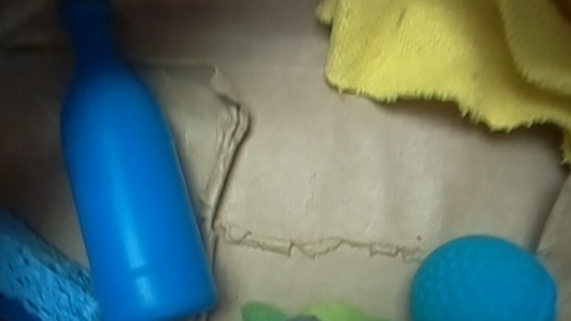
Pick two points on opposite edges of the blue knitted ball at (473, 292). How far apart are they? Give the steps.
Real size ≈ 3.9 cm
Edges: (411, 292), (557, 292)
Apparent size = 557 − 411 = 146 px
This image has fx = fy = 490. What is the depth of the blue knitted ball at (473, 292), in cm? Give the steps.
Depth = focal length × real size / apparent size = 490 × 3.9 / 146 = 13.1 cm
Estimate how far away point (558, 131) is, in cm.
16.3
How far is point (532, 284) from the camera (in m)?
0.13
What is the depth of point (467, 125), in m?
0.17
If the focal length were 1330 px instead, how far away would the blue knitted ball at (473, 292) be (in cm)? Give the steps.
Depth = focal length × real size / apparent size = 1330 × 3.9 / 146 = 35.5 cm
